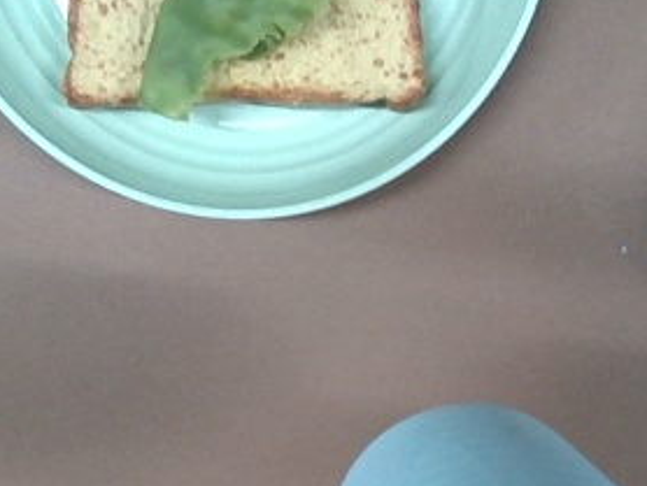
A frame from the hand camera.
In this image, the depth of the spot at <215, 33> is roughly 27.8 cm.
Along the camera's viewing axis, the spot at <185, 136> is 31.4 cm out.
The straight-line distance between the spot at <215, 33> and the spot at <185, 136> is 4.7 cm.
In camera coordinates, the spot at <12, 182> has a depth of 32.5 cm.
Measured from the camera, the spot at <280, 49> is 29.4 cm away.
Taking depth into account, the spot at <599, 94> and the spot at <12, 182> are 20.6 cm apart.
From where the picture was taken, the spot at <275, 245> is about 32.5 cm away.
